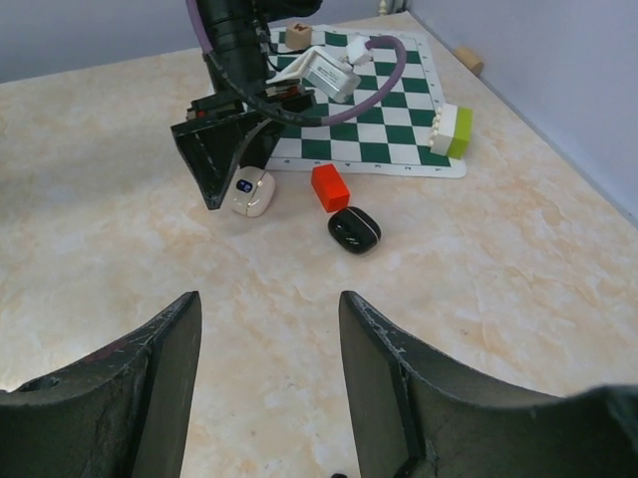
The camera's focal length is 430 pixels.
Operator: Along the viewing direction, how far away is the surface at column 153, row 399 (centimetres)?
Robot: 8.5 cm
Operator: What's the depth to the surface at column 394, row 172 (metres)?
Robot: 0.535 m
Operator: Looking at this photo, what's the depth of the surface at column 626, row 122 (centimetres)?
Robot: 53.1 cm
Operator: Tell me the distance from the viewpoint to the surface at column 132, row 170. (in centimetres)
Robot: 49.6 cm
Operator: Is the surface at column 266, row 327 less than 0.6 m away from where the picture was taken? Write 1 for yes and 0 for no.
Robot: 1
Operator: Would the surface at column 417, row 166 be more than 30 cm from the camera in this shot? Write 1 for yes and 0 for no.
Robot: 1
